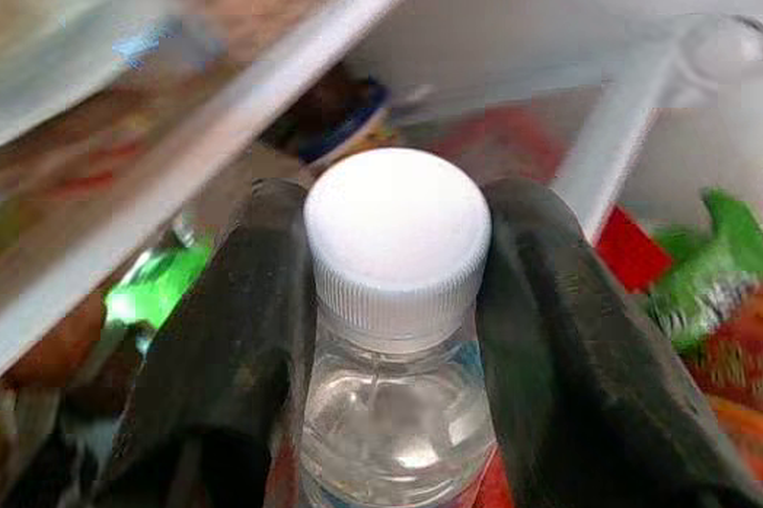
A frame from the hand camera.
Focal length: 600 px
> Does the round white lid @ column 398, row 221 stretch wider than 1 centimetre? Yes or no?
yes
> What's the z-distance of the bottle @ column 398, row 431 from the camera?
10 centimetres
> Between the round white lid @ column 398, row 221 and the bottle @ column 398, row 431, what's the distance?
4 centimetres
